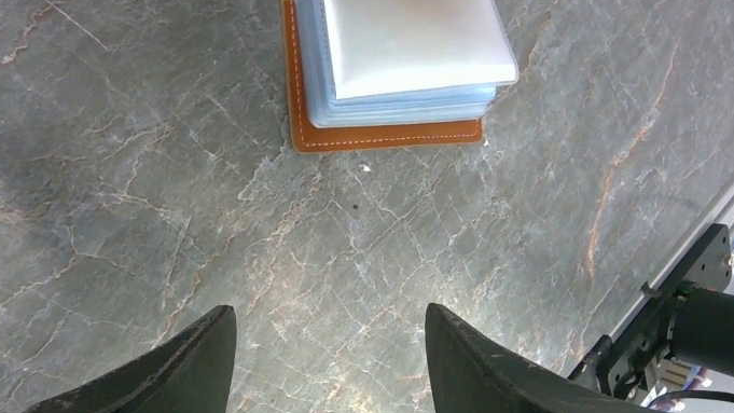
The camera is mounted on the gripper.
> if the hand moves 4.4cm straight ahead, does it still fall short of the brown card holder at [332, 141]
Yes
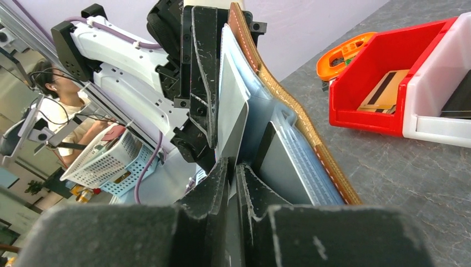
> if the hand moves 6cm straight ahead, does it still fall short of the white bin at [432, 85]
Yes
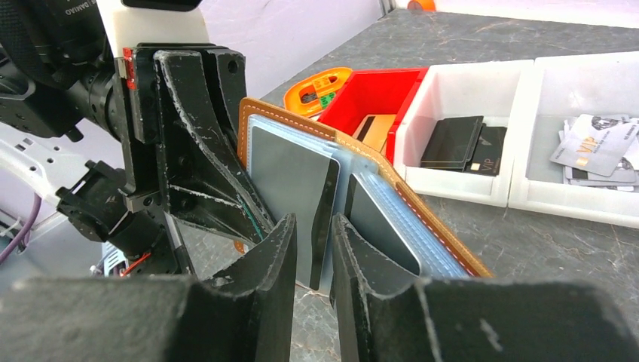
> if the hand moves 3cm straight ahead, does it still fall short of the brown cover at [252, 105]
Yes
